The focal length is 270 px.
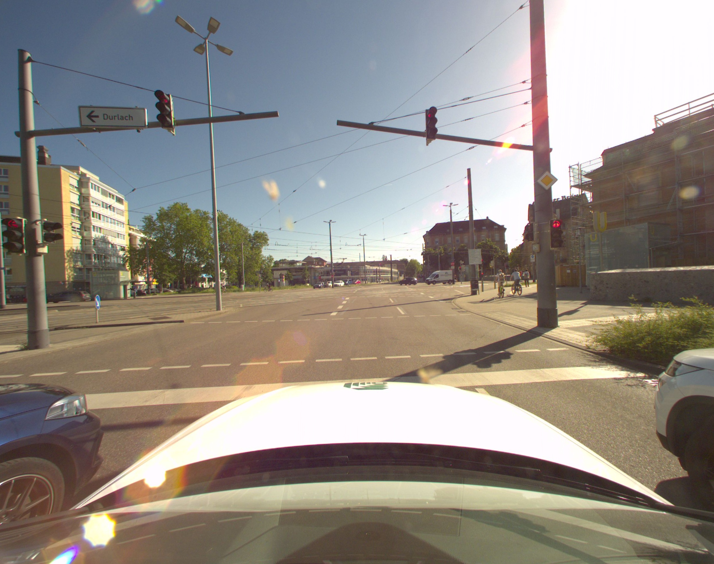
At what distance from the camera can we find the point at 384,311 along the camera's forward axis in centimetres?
1339

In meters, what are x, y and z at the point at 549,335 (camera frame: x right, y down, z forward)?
(4.96, 1.42, 7.05)

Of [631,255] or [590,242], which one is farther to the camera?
[590,242]

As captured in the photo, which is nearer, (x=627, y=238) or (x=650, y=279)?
(x=650, y=279)

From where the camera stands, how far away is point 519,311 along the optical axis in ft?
37.4

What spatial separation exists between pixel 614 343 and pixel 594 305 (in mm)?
8116

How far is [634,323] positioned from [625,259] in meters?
18.4

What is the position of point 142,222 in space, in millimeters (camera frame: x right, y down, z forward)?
(-47322, -12365, 57698)

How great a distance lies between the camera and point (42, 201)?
6.80 m

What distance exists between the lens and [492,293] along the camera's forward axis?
835 inches

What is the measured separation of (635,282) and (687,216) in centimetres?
1770

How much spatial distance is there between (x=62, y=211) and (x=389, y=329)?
216ft

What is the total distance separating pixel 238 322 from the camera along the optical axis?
10744 millimetres

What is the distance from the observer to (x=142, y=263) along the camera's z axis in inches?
2200

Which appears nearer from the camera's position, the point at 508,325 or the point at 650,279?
the point at 508,325

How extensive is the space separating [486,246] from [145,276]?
83.0 m

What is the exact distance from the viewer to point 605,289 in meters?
12.7

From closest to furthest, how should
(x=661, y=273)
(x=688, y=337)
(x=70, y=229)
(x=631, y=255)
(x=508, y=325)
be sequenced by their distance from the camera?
(x=688, y=337) → (x=508, y=325) → (x=661, y=273) → (x=631, y=255) → (x=70, y=229)

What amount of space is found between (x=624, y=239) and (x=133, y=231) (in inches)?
3733

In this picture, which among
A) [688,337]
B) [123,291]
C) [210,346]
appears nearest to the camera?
[688,337]

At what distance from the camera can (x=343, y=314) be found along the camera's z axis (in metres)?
12.3

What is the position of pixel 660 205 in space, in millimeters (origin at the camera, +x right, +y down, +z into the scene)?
(25110, -6187, 22482)

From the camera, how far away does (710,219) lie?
19859mm
